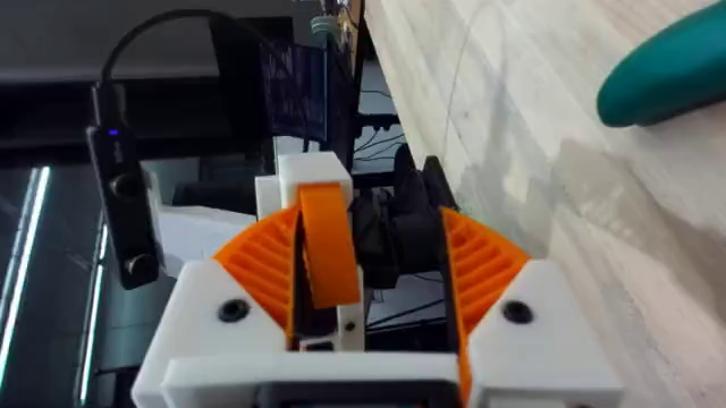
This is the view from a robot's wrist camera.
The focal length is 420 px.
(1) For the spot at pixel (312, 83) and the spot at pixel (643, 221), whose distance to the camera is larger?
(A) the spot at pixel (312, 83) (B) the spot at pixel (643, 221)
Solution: (A) the spot at pixel (312, 83)
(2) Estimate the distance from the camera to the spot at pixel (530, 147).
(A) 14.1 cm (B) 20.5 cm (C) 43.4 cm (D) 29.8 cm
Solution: (D) 29.8 cm
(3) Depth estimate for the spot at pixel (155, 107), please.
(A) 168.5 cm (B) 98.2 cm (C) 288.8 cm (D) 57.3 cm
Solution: (C) 288.8 cm
